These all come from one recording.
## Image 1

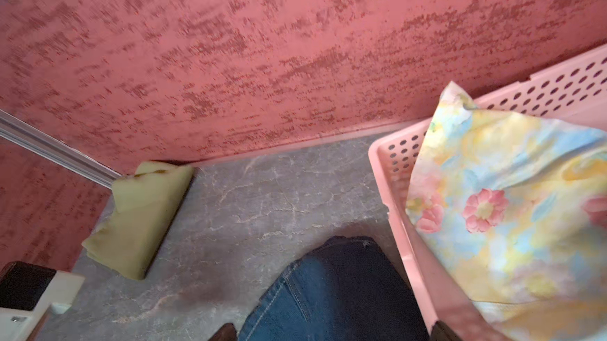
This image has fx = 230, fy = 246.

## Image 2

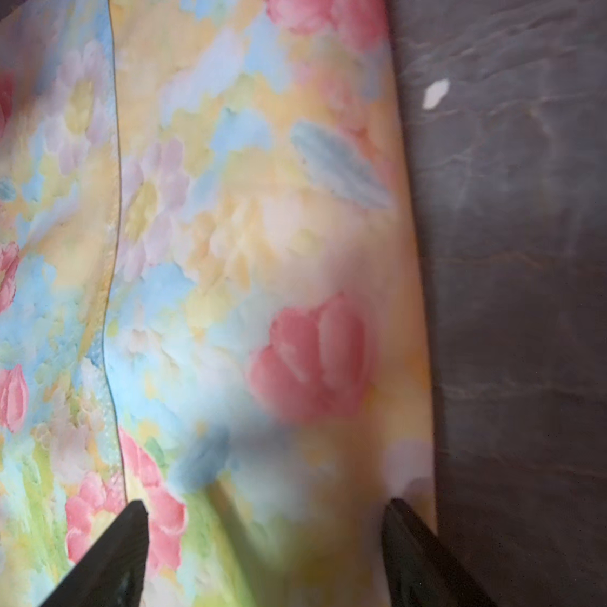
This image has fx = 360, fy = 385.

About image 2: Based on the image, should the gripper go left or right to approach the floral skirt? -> left
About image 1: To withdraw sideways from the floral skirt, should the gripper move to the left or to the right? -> left
